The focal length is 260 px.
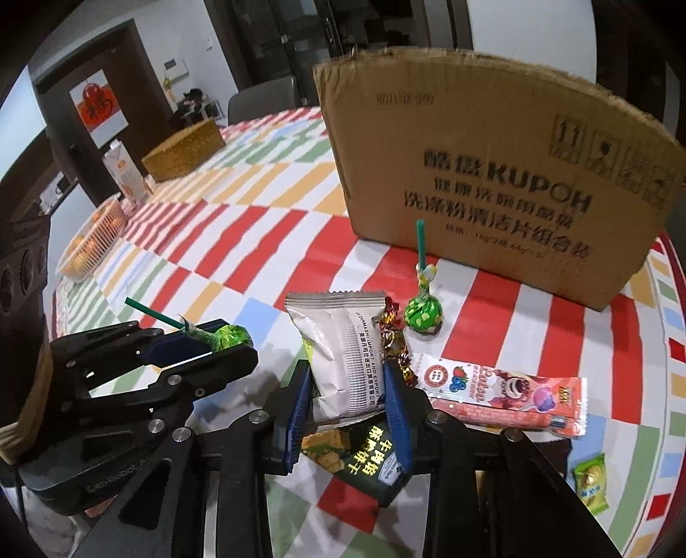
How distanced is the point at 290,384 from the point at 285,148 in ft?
1.463

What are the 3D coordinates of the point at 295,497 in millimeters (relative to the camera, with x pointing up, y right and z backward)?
(-121, -31, -123)

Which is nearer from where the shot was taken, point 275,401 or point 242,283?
point 275,401

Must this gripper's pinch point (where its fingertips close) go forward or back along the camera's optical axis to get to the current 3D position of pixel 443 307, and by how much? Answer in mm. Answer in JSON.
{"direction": "forward", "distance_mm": 47}

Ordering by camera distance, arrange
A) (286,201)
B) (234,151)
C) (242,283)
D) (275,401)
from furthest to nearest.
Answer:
(234,151) > (286,201) > (242,283) > (275,401)

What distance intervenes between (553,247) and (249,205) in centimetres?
33.2

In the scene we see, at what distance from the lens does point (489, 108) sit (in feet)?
0.289

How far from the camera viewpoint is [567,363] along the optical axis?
12.9 cm

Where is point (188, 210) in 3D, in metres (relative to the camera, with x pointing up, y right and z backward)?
(0.144, -0.267, -0.372)

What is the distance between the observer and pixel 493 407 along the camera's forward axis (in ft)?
0.398

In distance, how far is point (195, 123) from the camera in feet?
4.919

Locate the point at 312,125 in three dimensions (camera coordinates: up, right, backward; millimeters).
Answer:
(364, -73, -477)

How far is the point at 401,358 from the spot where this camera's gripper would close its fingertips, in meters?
0.037

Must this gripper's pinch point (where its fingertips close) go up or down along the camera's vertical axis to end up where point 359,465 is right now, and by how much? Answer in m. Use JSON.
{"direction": "down", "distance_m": 0.054}

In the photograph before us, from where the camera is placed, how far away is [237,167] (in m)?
0.423

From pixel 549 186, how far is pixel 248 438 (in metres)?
0.172

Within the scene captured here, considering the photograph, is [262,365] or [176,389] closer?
[176,389]

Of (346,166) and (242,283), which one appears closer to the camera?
(346,166)

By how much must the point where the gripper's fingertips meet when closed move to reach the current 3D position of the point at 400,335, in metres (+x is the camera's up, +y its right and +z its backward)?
(0.013, 0.031, -0.026)

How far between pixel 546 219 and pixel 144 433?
0.218 metres

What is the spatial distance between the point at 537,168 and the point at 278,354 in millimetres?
201

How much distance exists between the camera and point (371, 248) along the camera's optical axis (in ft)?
0.731

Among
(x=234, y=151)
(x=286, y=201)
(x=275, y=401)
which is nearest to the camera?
(x=275, y=401)

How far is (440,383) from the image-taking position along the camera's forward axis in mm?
139

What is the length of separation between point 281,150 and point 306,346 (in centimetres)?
42.4

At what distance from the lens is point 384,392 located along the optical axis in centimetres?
10.8

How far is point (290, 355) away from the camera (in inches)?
7.13
